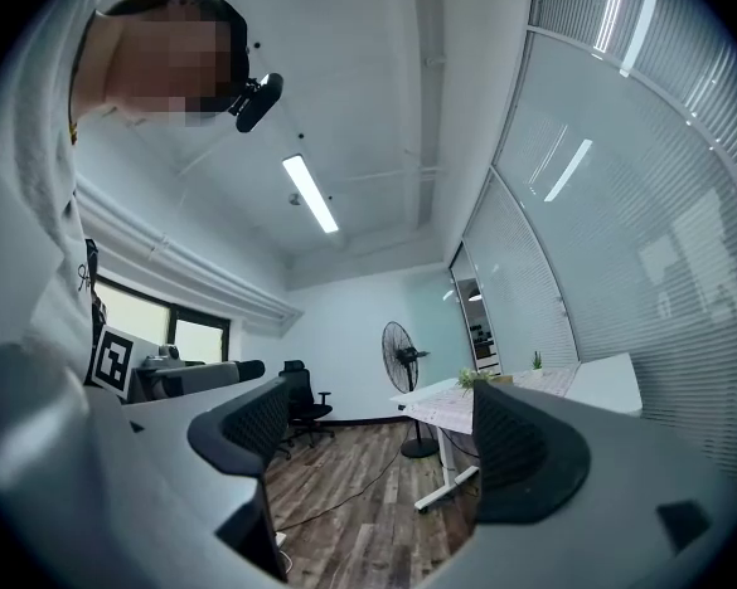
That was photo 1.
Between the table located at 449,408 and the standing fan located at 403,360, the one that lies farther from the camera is the standing fan.
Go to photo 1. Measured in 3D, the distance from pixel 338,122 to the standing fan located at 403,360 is 2.78 metres.
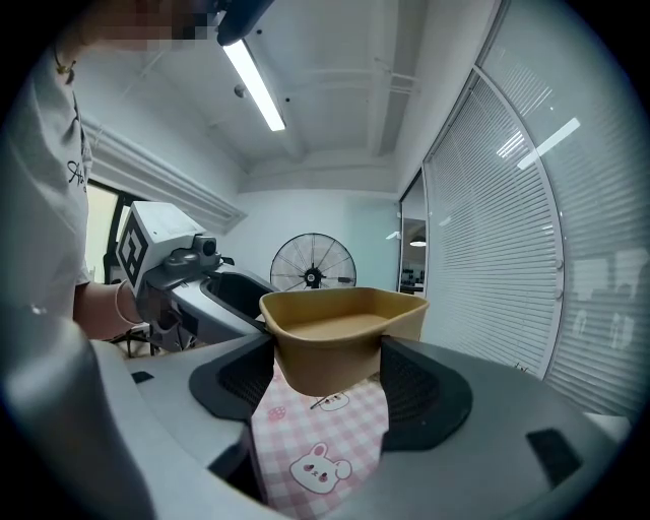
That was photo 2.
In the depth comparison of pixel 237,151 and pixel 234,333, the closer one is pixel 234,333.
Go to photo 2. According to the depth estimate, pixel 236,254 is 2.64 metres from the camera.
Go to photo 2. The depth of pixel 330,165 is 2.60 metres.
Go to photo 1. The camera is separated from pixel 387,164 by 2.35 metres.
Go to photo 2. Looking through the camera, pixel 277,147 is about 2.51 metres away.
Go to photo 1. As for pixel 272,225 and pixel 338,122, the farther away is pixel 272,225.
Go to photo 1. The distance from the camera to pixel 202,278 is 1.71 metres.
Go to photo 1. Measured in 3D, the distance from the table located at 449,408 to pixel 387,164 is 2.85 metres.
